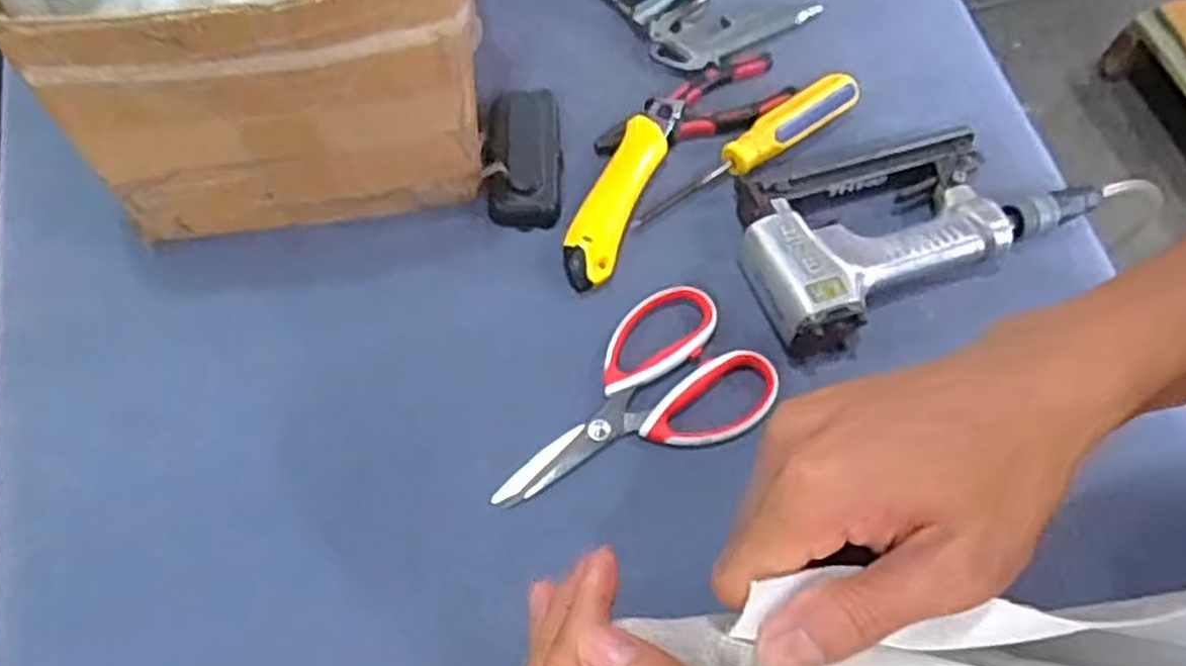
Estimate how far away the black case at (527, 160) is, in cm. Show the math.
Opposite edges: (523, 90), (522, 232)
Physical span across the view ≈ 10.0 cm
Span in the image = √((523 − 522)² + (232 − 90)²) = 142 px
Focal length ≈ 810 px
Depth = focal length × physical span ÷ span in the image = 810 × 10.0 ÷ 142 = 57.0 cm
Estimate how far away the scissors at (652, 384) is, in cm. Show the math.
Opposite edges: (490, 497), (771, 411)
Physical span across the view ≈ 18.6 cm
Span in the image = √((771 − 490)² + (497 − 411)²) = 294 px
Depth = focal length × physical span ÷ span in the image = 810 × 18.6 ÷ 294 = 51.2 cm
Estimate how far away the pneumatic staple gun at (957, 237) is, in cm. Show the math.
Opposite edges: (790, 359), (1143, 181)
Physical span across the view ≈ 26.9 cm
Span in the image = √((1143 − 790)² + (359 − 181)²) = 395 px
Depth = focal length × physical span ÷ span in the image = 810 × 26.9 ÷ 395 = 55.2 cm
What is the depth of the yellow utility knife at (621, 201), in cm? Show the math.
Opposite edges: (653, 115), (574, 289)
Physical span across the view ≈ 13.3 cm
Span in the image = √((653 − 574)² + (289 − 115)²) = 191 px
Depth = focal length × physical span ÷ span in the image = 810 × 13.3 ÷ 191 = 56.4 cm
